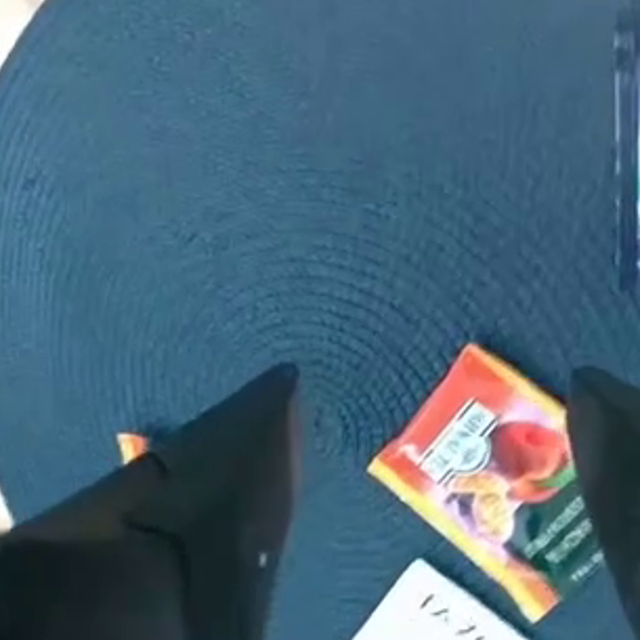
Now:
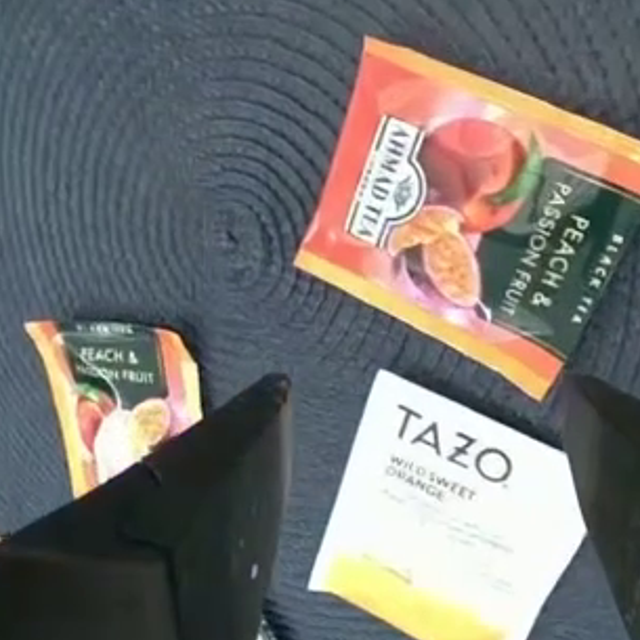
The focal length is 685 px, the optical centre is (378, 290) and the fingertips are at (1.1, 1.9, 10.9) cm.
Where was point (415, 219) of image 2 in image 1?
[474, 476]
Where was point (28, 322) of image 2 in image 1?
[120, 432]
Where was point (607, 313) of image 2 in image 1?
[599, 582]
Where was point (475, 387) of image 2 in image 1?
[488, 593]
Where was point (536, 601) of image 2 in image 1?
out of view
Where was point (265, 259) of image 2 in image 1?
[341, 449]
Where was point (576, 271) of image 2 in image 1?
[582, 548]
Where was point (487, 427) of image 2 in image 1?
[491, 622]
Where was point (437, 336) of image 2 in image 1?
[467, 553]
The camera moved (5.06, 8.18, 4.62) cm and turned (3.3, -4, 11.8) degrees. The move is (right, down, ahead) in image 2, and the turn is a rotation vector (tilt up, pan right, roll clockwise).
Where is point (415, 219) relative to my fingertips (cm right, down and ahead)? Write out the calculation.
Same point in image 1: (474, 476)
Lens distortion: small
Corrected for the turn = (474, 476) rotated by (-3.3, 4, -11.8) degrees = (567, 492)
Parallax in y = 492 − 219 = 273 px
Pixels from centre = 492 − 290 = 202 px
Depth = (focal length × move down − pixels from centre × move ahead) / parallax = (685 × 8.18 − 202 × 4.62) / 273 = (5603.3 − 933.24) / 273 = 4670.06 / 273 = 17.1 cm
Right of the camera = (x − centre x) × depth / focal length = (415 − 378) × 17.1 / 685 = 0.9 cm
Down from the camera = (y − centre y) × depth / focal length = (219 − 290) × 17.1 / 685 = -1.8 cm
Offset = (right, down, depth) − fingertips = (0.9, -1.8, 17.1) − (1.1, 1.9, 10.9) = (-0.2, -3.7, 6.2) cm
Between the fingers? no
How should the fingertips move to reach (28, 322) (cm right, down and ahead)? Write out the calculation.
Same point in image 1: (120, 432)
Lens distortion: small
Corrected for the turn = (120, 432) rotated by (-3.3, 4, -11.8) degrees = (207, 515)
Parallax in y = 515 − 322 = 193 px
Pixels from centre = 515 − 290 = 225 px
Depth = (focal length × move down − pixels from centre × move ahead) / parallax = (685 × 8.18 − 225 × 4.62) / 193 = (5603.3 − 1039.5) / 193 = 4563.8 / 193 = 23.6 cm
Right of the camera = (x − centre x) × depth / focal length = (28 − 378) × 23.6 / 685 = -12.1 cm
Down from the camera = (y − centre y) × depth / focal length = (322 − 290) × 23.6 / 685 = 1.1 cm
Offset = (right, down, depth) − fingertips = (-12.1, 1.1, 23.6) − (1.1, 1.9, 10.9) = (-13.2, -0.8, 12.7) cm
Between the fingers? no
